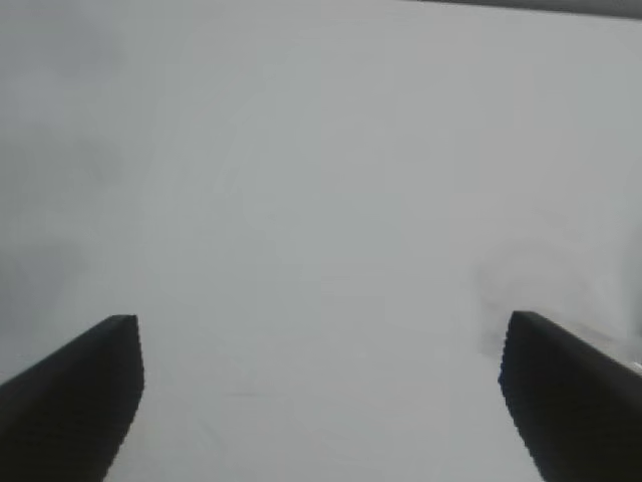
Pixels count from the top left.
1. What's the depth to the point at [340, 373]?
~14.9 inches
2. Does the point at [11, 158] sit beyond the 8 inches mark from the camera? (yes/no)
Yes
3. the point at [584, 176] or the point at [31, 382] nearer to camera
The point at [31, 382]
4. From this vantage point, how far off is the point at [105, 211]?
~15.6 inches
